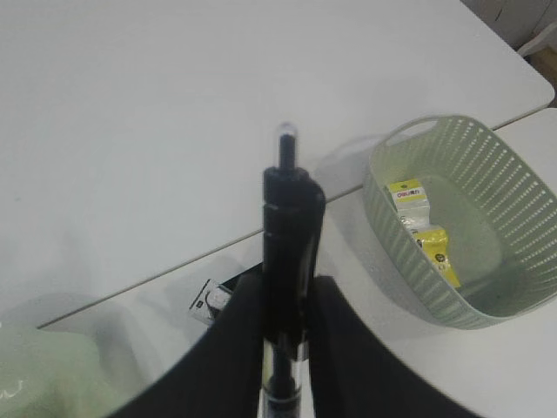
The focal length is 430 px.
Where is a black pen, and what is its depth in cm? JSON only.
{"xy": [287, 219], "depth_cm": 10.3}
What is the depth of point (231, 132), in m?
0.576
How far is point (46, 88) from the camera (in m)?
0.605
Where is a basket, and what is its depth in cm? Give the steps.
Pixel: (505, 174)
Endpoints: (394, 264), (536, 175)
Apparent size = √((536 - 394)² + (264 - 175)²) = 168 px
Real size ≈ 17.1 cm
Distance from the camera = focal length × real size / apparent size = 430 × 17.1 / 168 = 43.8 cm
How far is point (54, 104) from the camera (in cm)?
58.9
